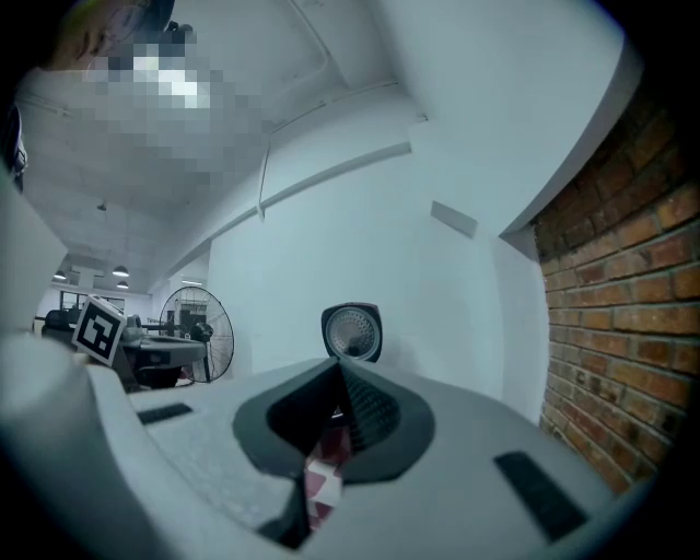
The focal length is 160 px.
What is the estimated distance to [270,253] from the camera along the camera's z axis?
3.835ft

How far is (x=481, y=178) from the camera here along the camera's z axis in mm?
482

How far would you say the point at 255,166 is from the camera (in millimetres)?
1411

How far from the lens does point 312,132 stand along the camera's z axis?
1.12 m

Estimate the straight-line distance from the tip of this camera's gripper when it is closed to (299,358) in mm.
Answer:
993

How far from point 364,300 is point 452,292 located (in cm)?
42.4

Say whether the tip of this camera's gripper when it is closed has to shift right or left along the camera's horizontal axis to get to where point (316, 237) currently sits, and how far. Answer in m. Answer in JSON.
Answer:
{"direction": "left", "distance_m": 0.164}

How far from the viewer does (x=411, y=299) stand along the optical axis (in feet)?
2.45

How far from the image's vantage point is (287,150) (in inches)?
47.81

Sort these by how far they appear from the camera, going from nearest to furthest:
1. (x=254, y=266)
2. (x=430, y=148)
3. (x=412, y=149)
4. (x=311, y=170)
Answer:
(x=430, y=148), (x=412, y=149), (x=311, y=170), (x=254, y=266)

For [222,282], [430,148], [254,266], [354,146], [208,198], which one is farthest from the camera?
[208,198]

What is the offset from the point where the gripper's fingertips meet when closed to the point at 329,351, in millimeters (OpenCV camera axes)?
(-53, 257, 572)

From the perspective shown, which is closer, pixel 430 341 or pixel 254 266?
pixel 430 341

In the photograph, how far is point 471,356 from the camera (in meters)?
0.59

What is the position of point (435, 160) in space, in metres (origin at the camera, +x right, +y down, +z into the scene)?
(0.438, -0.570, 0.622)

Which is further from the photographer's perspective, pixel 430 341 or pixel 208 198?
pixel 208 198

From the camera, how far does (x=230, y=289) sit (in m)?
1.35

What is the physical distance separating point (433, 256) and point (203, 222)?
263.9 centimetres

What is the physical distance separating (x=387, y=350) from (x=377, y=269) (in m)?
0.41

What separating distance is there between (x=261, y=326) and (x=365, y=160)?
1.36 meters

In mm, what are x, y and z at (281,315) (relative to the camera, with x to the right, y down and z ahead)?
(-414, 238, 1051)

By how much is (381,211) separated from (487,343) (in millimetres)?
845

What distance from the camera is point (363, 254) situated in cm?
87.5

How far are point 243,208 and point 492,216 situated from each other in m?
1.79

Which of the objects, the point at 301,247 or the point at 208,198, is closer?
the point at 301,247

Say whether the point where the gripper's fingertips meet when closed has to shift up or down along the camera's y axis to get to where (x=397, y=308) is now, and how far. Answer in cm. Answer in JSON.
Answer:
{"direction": "down", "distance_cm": 8.7}

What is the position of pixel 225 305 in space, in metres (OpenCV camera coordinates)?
(-1.114, 0.243, 1.361)
